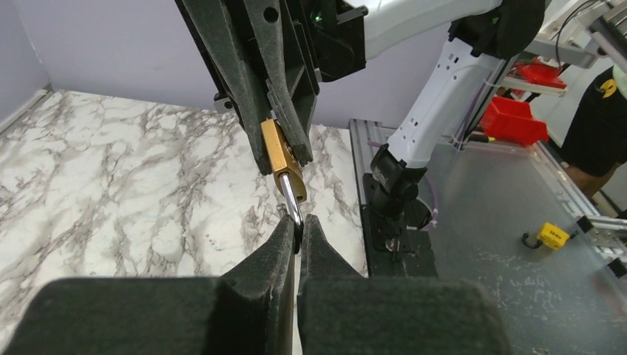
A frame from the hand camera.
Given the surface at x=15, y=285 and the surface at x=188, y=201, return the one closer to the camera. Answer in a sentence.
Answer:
Of the surface at x=188, y=201 and the surface at x=15, y=285, the one nearer the lens is the surface at x=15, y=285.
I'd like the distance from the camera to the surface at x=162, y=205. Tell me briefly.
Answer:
The depth at the surface at x=162, y=205 is 56.4 centimetres.
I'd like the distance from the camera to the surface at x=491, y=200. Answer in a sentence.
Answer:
The camera sees the surface at x=491, y=200 at a depth of 72.4 centimetres.
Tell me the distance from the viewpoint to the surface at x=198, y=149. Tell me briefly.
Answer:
The surface at x=198, y=149 is at a depth of 68.5 centimetres.
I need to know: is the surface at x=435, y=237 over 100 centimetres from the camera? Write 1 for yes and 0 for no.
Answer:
0
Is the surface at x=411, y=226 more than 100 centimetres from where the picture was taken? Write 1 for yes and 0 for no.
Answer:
0
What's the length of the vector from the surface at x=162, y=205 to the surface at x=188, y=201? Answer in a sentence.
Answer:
The actual distance between the surface at x=162, y=205 and the surface at x=188, y=201 is close to 4.3 centimetres.
